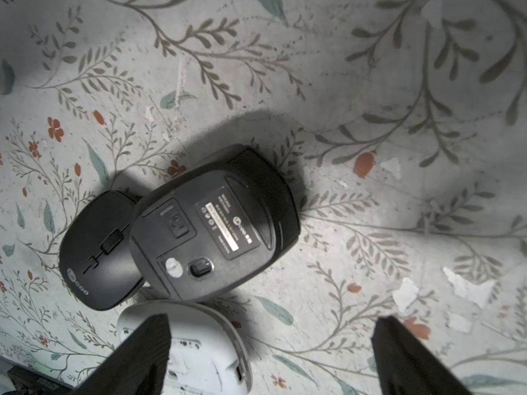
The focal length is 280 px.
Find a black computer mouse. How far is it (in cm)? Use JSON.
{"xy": [98, 269], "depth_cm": 17.3}
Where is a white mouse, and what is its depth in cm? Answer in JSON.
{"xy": [208, 368], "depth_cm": 16.1}
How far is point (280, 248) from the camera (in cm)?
11.9
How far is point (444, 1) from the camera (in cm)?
9.2
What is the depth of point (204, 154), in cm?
15.0
